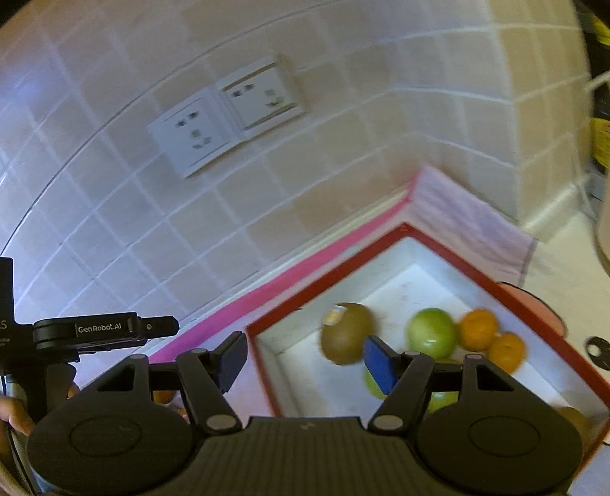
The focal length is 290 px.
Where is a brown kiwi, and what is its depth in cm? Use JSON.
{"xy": [348, 324], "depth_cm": 27.4}
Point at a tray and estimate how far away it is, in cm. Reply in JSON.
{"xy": [405, 272], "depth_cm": 34.5}
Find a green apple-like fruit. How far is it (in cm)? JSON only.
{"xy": [431, 329], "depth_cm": 23.3}
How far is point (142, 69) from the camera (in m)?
0.233
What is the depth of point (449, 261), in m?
0.267
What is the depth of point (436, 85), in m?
0.267
